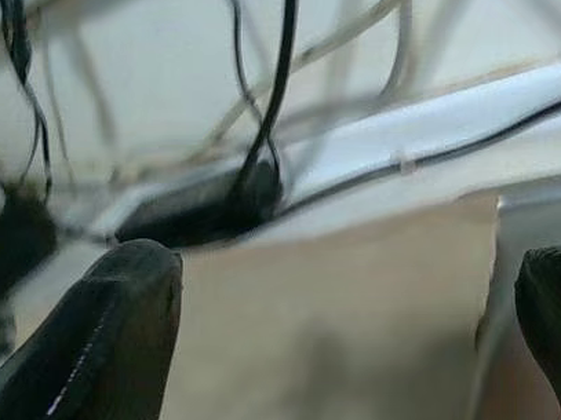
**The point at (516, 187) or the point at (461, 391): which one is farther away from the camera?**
point at (516, 187)

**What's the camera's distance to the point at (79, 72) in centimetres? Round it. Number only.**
48

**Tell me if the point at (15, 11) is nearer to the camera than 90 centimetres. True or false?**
true

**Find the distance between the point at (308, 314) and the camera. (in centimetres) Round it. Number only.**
28

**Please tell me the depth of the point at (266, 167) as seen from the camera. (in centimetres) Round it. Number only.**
41

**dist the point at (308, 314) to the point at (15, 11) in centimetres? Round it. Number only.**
30

